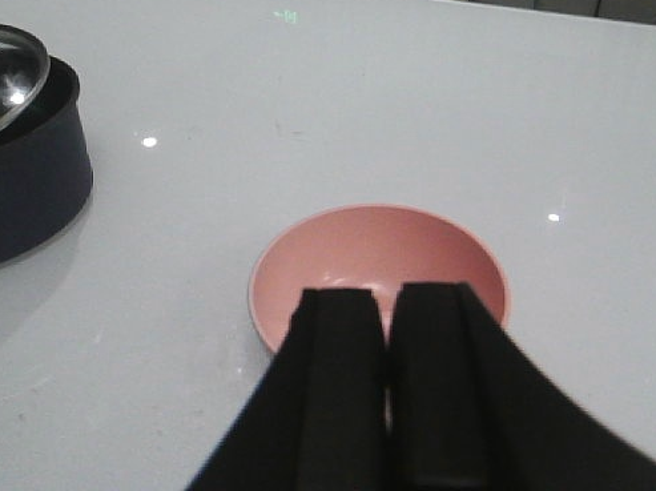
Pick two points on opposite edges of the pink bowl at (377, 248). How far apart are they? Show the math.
Physical size ≈ 13.6 cm
Opposite edges: (251, 285), (493, 257)
Size in the image = sqrt((493 - 251)^2 + (285 - 257)^2) = 244 px
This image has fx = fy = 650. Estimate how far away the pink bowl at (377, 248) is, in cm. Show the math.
Depth = focal length * physical size / size in the image = 650 * 13.6 / 244 = 36.2 cm
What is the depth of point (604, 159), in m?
0.56
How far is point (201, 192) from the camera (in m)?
0.50
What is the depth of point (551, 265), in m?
0.45
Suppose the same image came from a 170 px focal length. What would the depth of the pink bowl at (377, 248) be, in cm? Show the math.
Depth = focal length * physical size / size in the image = 170 * 13.6 / 244 = 9.5 cm
